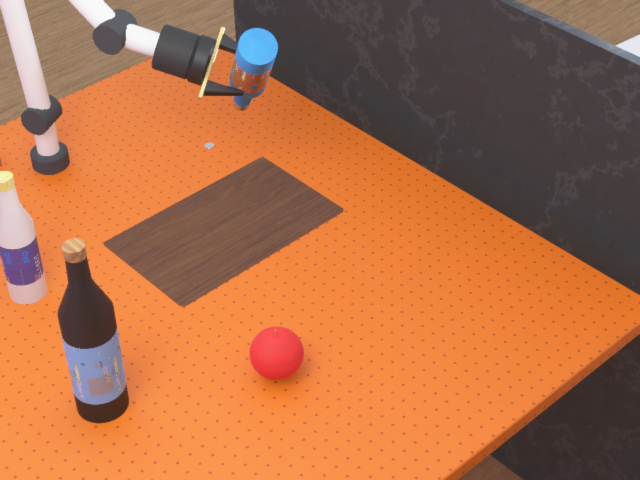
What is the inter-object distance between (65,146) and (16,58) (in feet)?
0.68

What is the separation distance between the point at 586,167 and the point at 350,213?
1.336 feet

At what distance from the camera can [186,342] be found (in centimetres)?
184.9

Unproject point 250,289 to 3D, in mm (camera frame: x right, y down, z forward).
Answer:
(-112, 80, 1940)

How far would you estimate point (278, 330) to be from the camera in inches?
69.38

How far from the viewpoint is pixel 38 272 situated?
189.8 centimetres

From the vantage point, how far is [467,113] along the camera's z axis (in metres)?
2.19

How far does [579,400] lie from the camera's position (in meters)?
2.32

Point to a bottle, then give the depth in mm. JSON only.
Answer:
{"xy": [252, 65], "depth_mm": 1812}

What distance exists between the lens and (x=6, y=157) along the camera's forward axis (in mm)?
2227

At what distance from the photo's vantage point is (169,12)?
415.8cm

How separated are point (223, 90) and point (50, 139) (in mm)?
416

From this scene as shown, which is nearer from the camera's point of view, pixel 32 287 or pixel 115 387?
pixel 115 387

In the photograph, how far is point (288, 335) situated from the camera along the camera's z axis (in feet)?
5.76

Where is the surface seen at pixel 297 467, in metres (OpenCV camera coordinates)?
(-0.031, 0.313, 1.659)

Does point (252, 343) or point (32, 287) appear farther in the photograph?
point (32, 287)

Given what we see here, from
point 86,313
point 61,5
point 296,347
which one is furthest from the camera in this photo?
point 61,5

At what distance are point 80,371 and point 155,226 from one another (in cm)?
45.7
